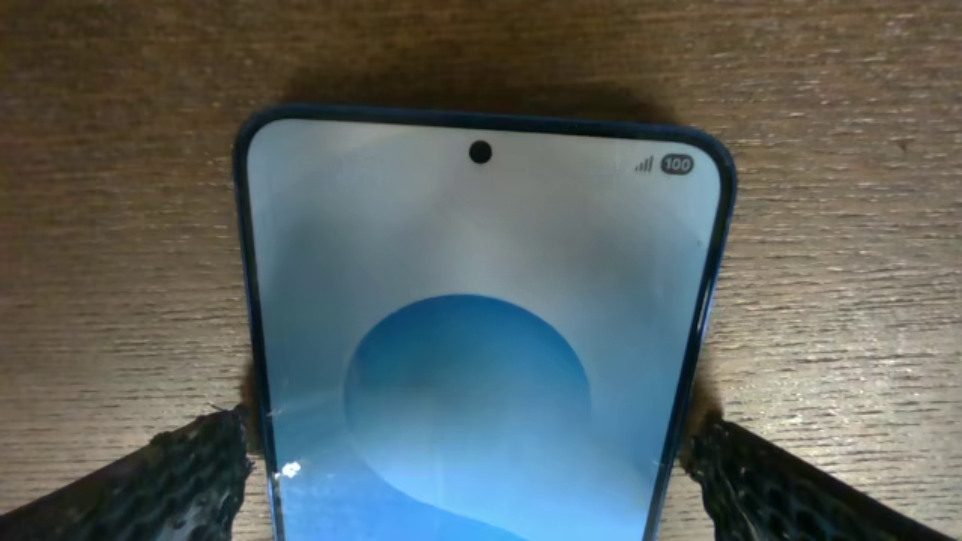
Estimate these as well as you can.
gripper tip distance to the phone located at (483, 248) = 4.1 centimetres
